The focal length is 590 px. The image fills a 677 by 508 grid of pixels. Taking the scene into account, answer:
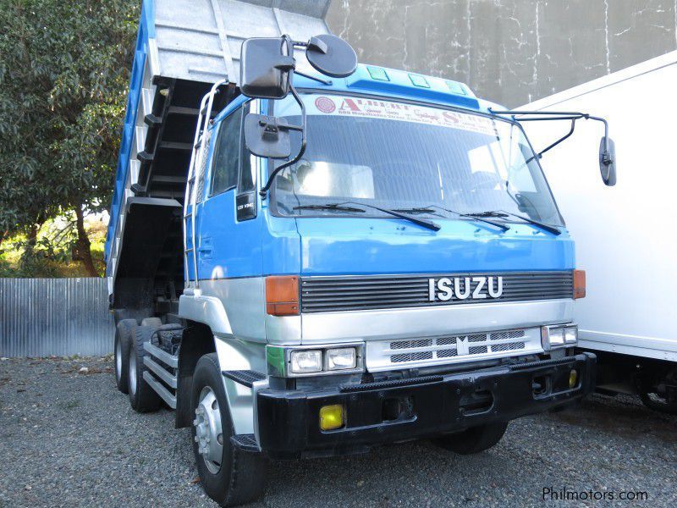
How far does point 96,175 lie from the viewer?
10.9 meters

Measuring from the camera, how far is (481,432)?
412 cm

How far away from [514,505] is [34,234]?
40.4ft

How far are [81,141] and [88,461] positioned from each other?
7.14 m

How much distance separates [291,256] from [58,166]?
9373 millimetres

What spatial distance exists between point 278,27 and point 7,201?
7737 mm

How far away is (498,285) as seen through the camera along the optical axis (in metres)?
3.30

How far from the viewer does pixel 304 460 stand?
14.1 feet

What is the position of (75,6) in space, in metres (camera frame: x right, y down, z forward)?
(-4.74, -4.46, 10.66)

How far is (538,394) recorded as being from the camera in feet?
11.1

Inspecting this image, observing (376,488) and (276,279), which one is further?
(376,488)

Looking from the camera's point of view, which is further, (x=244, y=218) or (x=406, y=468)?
(x=406, y=468)

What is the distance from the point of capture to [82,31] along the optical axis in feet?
34.1

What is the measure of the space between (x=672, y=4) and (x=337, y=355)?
17.3m

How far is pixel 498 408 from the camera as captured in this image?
10.4ft

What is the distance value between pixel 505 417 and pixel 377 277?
3.50 feet

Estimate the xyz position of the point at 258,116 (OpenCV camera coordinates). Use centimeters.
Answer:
(-38, -66, 283)

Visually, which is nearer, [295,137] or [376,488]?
[295,137]

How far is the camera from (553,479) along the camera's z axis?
3.94 m

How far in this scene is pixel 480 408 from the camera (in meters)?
3.19

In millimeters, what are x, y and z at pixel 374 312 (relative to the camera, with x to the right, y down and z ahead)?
(180, 294, 2955)

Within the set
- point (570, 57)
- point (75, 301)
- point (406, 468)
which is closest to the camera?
point (406, 468)

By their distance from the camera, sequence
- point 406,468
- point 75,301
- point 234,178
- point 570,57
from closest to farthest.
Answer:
1. point 234,178
2. point 406,468
3. point 75,301
4. point 570,57
